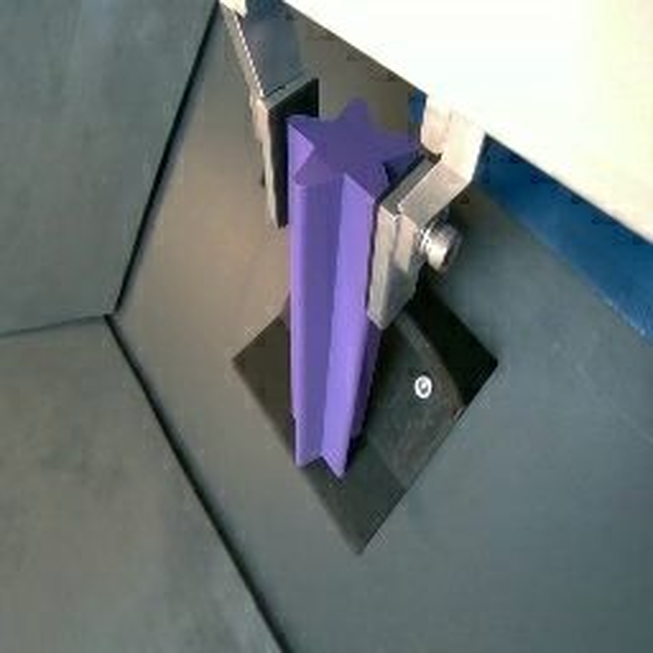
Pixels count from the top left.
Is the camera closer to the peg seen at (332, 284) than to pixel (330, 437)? Yes
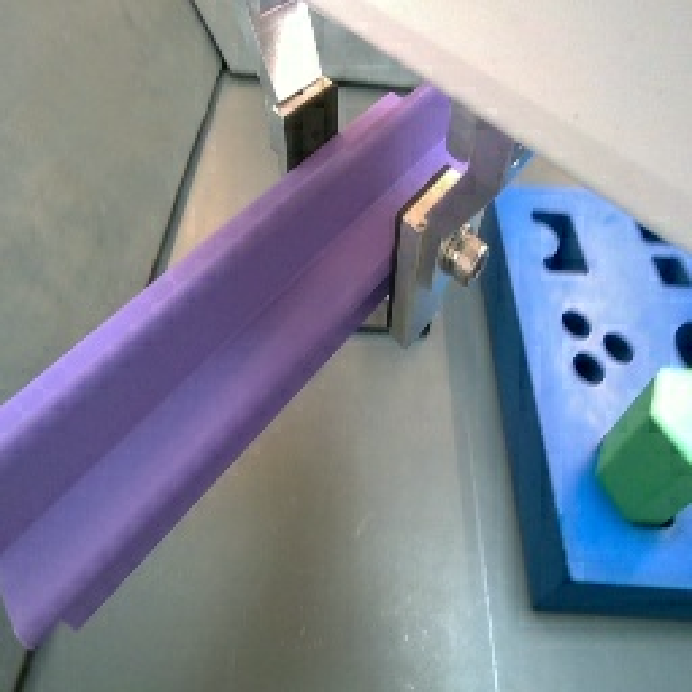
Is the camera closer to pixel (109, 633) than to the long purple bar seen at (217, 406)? No
